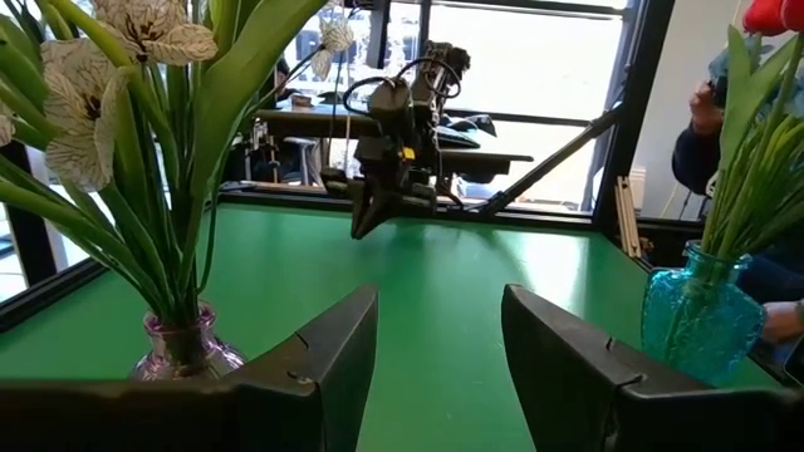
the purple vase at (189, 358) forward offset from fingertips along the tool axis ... 0.05 metres.
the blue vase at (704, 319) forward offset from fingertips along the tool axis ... 0.20 metres.
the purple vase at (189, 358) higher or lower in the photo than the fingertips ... Lower.
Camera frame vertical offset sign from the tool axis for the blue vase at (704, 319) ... Down.
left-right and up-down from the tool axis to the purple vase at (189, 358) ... 0.11 metres to the left, then 0.06 metres down.
